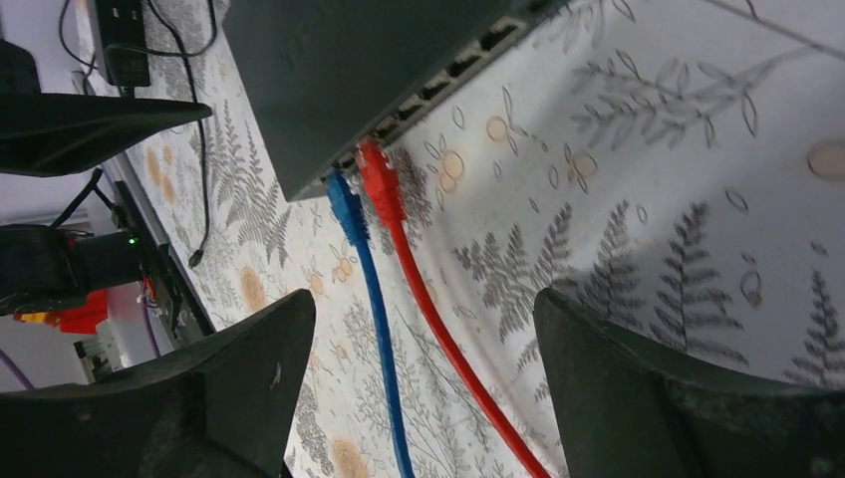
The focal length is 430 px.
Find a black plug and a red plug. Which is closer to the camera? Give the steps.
Black plug: pixel (113, 29), depth ≈ 35.5 cm
Red plug: pixel (380, 174), depth ≈ 17.3 cm
Compare the depths: 17.3 < 35.5
Answer: red plug
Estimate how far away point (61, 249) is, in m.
0.44
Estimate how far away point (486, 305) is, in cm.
17.1
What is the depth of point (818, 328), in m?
0.10
